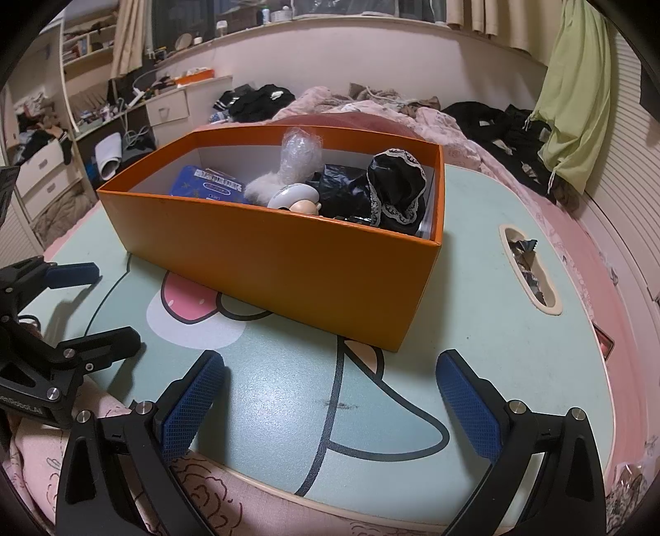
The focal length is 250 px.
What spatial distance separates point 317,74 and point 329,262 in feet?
4.648

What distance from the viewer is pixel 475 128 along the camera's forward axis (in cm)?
83.7

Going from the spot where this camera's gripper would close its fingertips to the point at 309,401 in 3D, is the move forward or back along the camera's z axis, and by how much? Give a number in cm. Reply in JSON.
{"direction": "back", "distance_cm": 2.8}

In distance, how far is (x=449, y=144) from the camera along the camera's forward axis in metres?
0.506

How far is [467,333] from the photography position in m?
0.123

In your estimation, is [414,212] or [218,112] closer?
[414,212]

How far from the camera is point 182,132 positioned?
3.461ft

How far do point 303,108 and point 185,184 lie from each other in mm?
1035

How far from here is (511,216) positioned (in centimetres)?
21.0

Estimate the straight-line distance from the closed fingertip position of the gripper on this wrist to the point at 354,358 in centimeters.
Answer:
1.7

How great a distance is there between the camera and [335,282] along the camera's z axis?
97 millimetres

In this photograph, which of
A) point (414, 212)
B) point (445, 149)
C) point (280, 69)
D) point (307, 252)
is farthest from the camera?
point (280, 69)

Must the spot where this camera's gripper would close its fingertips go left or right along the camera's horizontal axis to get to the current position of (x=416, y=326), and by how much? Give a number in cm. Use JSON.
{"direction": "right", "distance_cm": 4.5}

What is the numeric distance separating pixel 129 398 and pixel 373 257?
0.140m

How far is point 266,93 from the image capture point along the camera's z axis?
3.388ft

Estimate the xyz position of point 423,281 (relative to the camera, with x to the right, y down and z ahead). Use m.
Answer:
(0.031, 0.001, 0.080)

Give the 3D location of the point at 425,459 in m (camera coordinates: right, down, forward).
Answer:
(0.040, 0.074, 0.080)

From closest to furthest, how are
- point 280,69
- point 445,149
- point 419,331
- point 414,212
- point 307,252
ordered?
point 307,252, point 419,331, point 414,212, point 445,149, point 280,69

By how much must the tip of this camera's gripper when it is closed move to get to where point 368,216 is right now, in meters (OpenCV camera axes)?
(0.023, -0.076, 0.024)

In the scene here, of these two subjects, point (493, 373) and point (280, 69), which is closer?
point (493, 373)

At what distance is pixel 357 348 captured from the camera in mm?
119

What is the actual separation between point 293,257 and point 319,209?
66mm

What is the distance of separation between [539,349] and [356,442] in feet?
0.394

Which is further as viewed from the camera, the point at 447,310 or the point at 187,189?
the point at 187,189

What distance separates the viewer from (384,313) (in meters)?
0.099

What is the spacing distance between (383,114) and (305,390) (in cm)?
60.8

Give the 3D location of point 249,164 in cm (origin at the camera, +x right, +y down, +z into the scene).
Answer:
(-7.4, -10.7, 21.0)
